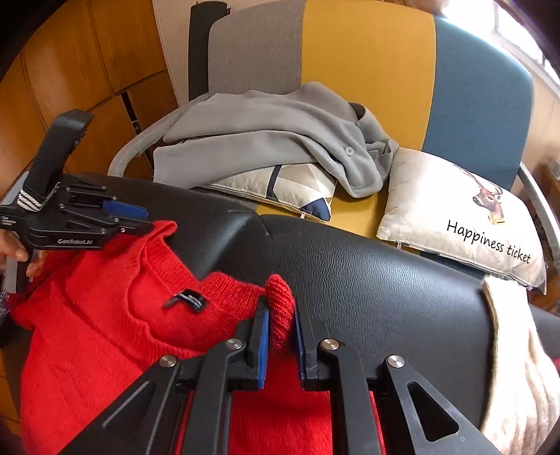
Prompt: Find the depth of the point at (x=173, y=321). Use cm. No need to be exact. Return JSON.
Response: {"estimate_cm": 13}

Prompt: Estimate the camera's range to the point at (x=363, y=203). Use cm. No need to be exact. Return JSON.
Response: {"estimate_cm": 46}

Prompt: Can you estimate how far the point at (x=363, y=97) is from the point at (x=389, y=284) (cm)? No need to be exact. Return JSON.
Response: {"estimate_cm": 54}

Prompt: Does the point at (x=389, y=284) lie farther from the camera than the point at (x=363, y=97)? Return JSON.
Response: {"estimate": false}

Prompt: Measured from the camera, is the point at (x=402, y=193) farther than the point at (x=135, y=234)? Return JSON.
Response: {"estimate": true}

